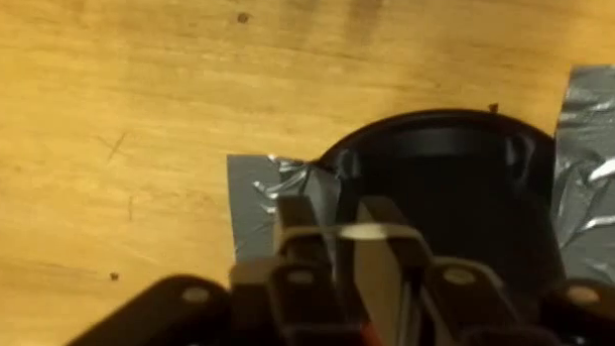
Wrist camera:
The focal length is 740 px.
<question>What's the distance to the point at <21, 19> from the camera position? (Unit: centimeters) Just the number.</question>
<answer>24.2</answer>
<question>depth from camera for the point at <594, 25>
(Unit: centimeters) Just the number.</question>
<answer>24.7</answer>
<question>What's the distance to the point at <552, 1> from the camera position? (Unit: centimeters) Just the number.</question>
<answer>24.0</answer>
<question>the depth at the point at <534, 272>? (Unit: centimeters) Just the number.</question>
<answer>24.9</answer>
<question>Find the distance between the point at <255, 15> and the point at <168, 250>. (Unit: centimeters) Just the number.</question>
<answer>14.6</answer>
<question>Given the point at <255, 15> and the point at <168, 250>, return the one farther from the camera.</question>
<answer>point at <168, 250></answer>
